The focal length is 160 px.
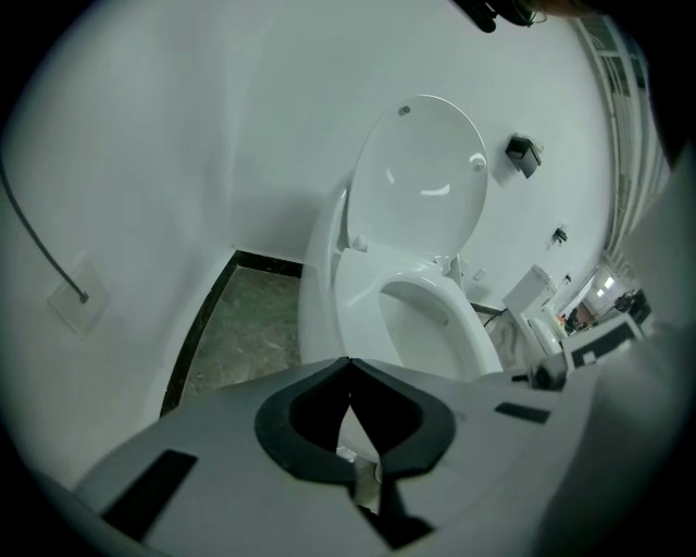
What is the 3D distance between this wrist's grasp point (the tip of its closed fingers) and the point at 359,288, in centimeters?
15.3

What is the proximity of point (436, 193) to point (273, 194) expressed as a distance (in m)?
0.548

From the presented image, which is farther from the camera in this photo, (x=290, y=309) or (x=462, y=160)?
(x=290, y=309)

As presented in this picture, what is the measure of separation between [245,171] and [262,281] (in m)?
0.468

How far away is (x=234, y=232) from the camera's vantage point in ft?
2.027

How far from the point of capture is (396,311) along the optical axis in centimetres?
43.6

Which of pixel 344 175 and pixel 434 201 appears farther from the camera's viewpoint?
pixel 344 175

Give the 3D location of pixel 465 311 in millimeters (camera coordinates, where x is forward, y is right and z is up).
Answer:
(344, 283, -81)

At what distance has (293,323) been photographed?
2.008 ft

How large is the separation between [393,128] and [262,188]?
498 mm

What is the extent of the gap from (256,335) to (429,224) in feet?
2.126

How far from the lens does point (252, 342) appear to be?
0.501m

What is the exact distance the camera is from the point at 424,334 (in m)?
0.426

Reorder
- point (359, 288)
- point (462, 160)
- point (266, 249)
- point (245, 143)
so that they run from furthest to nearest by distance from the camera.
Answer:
point (266, 249)
point (245, 143)
point (462, 160)
point (359, 288)

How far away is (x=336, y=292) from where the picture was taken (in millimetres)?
233

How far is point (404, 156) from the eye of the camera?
0.288 metres

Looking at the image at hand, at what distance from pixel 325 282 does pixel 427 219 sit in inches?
12.02

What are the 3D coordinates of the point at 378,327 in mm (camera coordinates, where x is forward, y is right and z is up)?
(220, 42, -69)

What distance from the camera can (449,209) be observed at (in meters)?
0.367

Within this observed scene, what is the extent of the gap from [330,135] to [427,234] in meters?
0.455

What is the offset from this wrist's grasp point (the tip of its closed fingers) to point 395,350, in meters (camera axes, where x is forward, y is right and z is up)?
(0.093, 0.054, -0.043)

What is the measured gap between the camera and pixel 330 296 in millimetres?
237

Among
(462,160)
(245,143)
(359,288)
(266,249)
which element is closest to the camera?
(359,288)

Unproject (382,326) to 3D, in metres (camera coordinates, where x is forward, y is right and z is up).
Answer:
(0.223, 0.047, -0.069)

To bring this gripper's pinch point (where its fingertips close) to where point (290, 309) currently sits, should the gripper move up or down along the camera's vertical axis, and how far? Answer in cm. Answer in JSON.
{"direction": "down", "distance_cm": 7.7}

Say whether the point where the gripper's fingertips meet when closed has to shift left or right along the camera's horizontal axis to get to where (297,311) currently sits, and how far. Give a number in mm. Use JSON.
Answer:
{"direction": "left", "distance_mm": 222}

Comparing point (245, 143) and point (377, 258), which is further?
point (245, 143)
